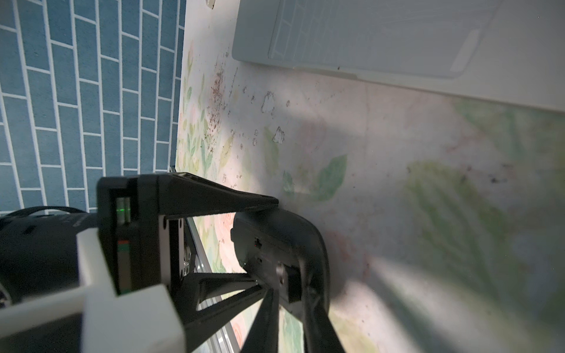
Operator: i need the depth for the laptop located at (397, 45)
Tell me briefly.
Robot: Approximately 8.9 cm.
Operator: i need the depth for the mouse located at (293, 241)
Tell me briefly.
Robot: Approximately 12.0 cm.
Operator: How much left-right adjustment before the fingers are lined up with the laptop located at (397, 45)? Tell me briefly.
Robot: About 4.9 cm to the right, I think.
Operator: To point my fingers straight at the laptop located at (397, 45), up or down in my image? Tell me briefly.
Robot: Up from the camera's view.
Operator: Gripper needs to face the mouse located at (293, 241). What's the shift across and up/down? Tell me briefly.
Robot: 0.4 cm to the right and 0.5 cm up, roughly.
